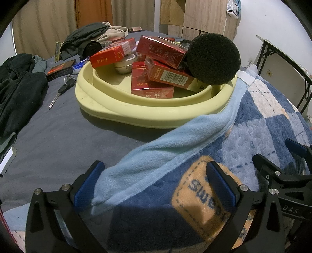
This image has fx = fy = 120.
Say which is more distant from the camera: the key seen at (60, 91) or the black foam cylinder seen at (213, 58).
The key.
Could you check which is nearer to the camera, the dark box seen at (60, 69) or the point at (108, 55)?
The point at (108, 55).
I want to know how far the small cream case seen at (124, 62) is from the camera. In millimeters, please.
About 174 millimeters.
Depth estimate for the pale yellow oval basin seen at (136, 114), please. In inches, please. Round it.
About 4 inches.
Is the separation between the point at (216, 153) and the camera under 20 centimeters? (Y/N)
Y.
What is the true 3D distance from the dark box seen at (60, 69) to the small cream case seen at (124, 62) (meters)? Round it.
About 0.19 meters.
